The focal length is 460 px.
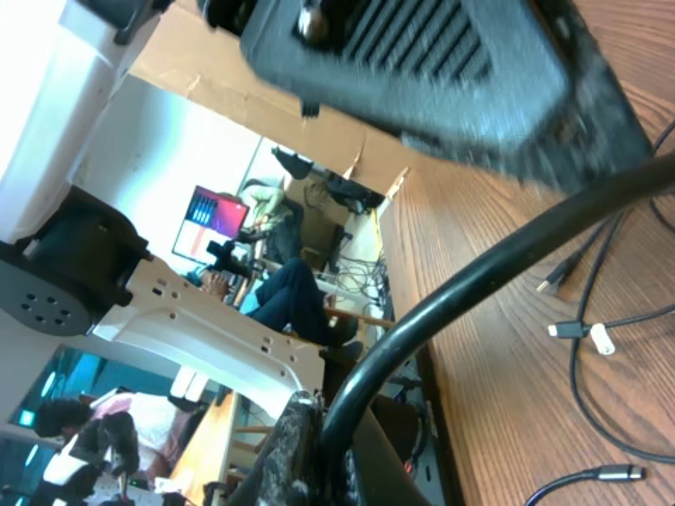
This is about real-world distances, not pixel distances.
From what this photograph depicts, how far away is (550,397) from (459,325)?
0.560 ft

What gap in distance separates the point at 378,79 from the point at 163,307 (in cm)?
30.9

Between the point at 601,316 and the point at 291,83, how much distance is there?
349mm

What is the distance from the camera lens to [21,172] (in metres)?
0.264

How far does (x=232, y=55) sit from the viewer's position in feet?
2.580

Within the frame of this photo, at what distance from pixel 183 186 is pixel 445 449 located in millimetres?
3652

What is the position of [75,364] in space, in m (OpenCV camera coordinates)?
(-2.165, 0.923, 3.768)

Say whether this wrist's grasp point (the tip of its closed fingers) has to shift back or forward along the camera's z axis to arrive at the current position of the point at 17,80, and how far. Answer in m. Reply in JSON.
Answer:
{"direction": "forward", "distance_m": 0.131}

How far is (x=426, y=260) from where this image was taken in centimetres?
68.6

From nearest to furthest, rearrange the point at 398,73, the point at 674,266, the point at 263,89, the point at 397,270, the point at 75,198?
the point at 398,73 < the point at 674,266 < the point at 75,198 < the point at 397,270 < the point at 263,89

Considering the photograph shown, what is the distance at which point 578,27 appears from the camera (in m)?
0.114

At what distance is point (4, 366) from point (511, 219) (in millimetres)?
4568

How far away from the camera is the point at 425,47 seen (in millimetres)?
94

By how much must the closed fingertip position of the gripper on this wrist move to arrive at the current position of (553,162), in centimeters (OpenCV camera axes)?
(5.2, -5.6, 1.6)

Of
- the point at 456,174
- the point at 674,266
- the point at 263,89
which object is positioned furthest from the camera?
the point at 263,89

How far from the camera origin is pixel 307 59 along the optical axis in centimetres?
11.0

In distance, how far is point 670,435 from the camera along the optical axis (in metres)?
0.283

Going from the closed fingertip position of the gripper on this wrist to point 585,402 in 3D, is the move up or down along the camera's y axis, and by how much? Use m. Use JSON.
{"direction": "down", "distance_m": 0.080}

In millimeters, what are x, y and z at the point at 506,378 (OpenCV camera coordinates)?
(161, 120, 433)

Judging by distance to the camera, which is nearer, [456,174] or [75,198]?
[75,198]

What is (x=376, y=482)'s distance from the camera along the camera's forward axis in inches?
2.39

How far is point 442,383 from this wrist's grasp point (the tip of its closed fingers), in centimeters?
46.0

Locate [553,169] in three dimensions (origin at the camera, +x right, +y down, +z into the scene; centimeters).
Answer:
(5.3, -2.0, 11.1)

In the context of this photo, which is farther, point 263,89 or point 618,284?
point 263,89

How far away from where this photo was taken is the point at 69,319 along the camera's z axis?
0.330m

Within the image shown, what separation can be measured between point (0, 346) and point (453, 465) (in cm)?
458.7

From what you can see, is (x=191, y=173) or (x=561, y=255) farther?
(x=191, y=173)
